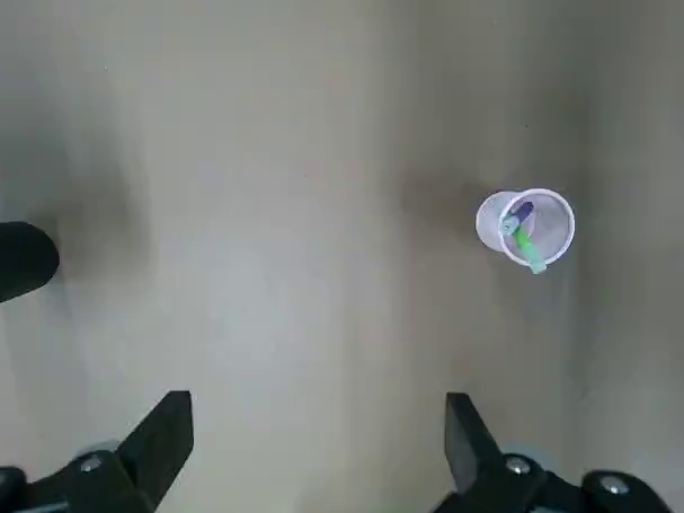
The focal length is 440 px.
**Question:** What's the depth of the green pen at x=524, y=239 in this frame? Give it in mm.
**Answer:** 531mm

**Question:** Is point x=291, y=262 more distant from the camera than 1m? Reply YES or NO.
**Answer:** NO

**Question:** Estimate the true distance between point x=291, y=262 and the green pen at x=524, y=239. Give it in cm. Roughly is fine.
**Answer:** 30cm

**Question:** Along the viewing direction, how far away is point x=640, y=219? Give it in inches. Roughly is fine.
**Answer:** 24in

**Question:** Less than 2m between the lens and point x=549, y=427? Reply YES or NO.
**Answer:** YES

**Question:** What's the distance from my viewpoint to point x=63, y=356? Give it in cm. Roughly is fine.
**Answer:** 62cm

